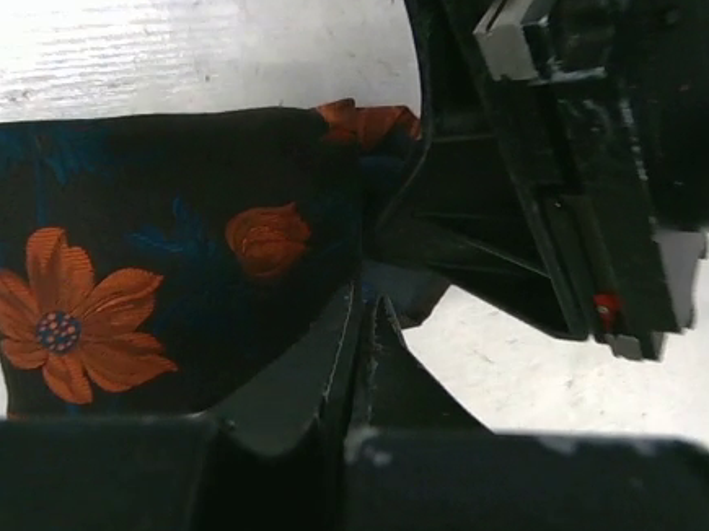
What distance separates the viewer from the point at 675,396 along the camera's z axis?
0.29 m

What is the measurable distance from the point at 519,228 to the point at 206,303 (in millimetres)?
74

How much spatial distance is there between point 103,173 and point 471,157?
0.259 feet

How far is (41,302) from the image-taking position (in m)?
0.14

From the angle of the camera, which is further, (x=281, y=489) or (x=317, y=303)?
(x=317, y=303)

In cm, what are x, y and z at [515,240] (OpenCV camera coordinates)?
(3.8, -0.6, 15.0)

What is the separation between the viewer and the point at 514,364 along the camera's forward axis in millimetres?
252

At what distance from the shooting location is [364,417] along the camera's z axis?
78 mm

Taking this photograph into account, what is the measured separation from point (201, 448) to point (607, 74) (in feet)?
0.24

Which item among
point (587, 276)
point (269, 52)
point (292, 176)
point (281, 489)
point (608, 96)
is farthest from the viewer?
point (269, 52)

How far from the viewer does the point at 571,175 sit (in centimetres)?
11.5

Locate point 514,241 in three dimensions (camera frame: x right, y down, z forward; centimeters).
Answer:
(3.8, -0.6, 15.1)

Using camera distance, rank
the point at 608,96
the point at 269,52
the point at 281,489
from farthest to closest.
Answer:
the point at 269,52
the point at 608,96
the point at 281,489

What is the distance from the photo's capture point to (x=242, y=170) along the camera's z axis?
14.4 cm

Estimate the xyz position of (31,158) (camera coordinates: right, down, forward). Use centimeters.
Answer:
(-6.5, -2.2, 13.1)

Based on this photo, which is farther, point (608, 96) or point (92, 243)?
point (92, 243)

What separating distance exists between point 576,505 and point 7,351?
0.472 feet

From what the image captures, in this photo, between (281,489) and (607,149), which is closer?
(281,489)

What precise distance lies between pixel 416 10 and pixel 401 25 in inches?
4.28

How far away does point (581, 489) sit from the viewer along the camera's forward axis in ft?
0.10

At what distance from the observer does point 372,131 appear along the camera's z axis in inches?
8.05

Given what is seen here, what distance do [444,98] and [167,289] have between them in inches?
2.80

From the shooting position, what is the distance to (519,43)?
8.3 cm
